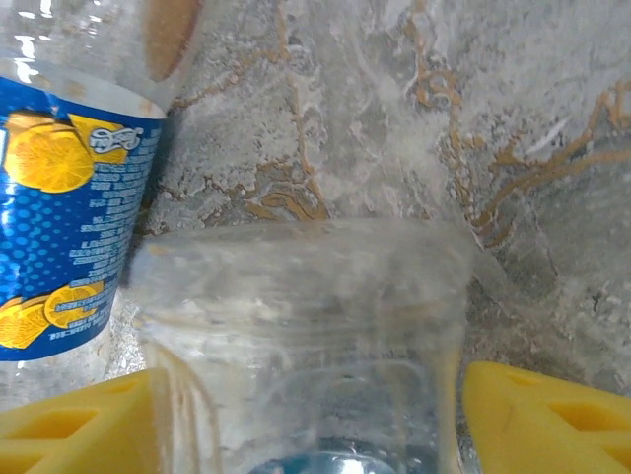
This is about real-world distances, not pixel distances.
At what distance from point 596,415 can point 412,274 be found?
0.157ft

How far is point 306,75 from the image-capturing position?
110 millimetres

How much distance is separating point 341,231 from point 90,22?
128mm

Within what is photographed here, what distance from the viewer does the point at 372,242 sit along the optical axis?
0.107 metres

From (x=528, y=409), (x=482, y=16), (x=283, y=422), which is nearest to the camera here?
(x=528, y=409)

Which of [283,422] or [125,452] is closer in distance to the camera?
[125,452]

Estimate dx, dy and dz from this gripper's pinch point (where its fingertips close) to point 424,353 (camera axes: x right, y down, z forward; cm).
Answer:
(2.8, -0.4, 1.1)

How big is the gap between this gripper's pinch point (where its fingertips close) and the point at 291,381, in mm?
32

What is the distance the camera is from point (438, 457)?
0.346ft

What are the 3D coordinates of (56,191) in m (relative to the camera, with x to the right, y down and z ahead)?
(-0.066, -0.012, 0.096)

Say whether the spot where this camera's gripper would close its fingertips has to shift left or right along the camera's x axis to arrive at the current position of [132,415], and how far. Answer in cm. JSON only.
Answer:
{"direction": "left", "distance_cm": 3.6}

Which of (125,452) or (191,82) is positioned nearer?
(125,452)

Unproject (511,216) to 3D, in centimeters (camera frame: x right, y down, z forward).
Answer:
(4.6, -0.5, 9.1)

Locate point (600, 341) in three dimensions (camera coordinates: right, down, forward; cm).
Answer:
(6.4, 2.3, 8.6)

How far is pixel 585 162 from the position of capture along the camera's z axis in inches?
3.30

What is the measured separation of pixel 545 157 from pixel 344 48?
0.190 ft

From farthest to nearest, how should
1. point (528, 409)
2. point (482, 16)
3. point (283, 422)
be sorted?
1. point (283, 422)
2. point (482, 16)
3. point (528, 409)

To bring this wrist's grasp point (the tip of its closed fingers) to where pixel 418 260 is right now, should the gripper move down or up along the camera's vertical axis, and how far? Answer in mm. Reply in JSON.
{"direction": "up", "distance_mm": 29}

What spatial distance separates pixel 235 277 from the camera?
0.126 m

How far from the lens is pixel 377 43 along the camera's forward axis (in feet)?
0.329

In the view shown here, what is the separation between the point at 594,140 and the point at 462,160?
27mm

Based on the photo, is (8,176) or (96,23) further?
(96,23)

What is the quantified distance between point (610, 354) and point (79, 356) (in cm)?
19.5

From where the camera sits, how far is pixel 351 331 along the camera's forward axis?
112mm

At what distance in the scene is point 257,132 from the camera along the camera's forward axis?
0.390 ft

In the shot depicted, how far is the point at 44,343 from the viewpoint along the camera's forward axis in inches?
4.40

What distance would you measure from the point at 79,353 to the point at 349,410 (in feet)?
0.425
